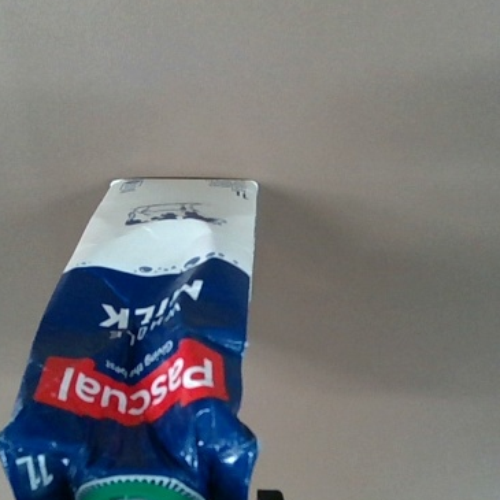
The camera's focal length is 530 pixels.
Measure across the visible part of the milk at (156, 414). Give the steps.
Real span ≈ 5.1 cm
Opposite edges: (13, 414), (237, 414)
Span in pixels = 237 − 13 = 224 px
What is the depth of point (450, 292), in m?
0.278
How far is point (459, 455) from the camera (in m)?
0.334
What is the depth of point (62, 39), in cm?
24.3
